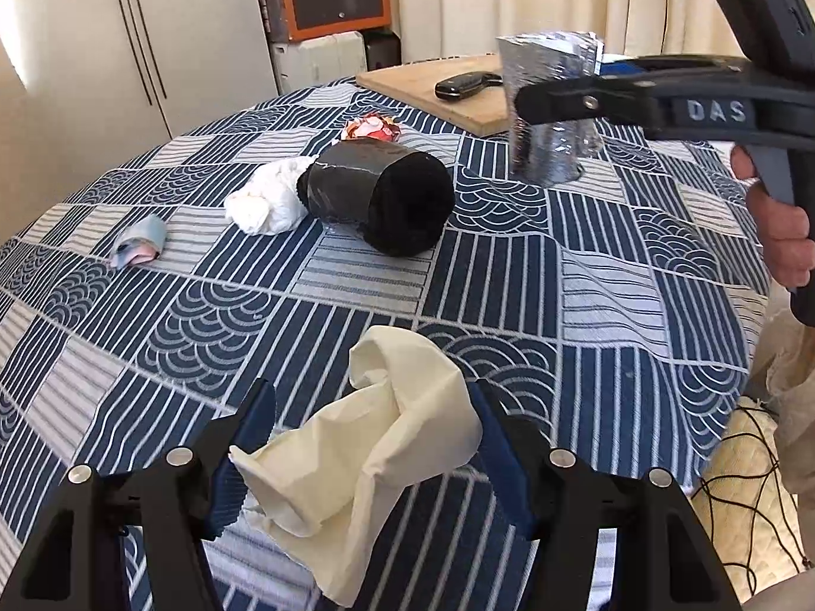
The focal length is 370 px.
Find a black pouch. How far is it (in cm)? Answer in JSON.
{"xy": [394, 192], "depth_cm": 17.8}
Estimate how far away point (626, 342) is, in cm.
15.3
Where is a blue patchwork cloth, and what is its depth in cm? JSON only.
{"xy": [612, 296], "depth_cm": 17.7}
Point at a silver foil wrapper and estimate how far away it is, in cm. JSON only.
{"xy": [542, 153], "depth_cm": 15.4}
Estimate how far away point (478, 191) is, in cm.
25.4
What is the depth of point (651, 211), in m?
0.227
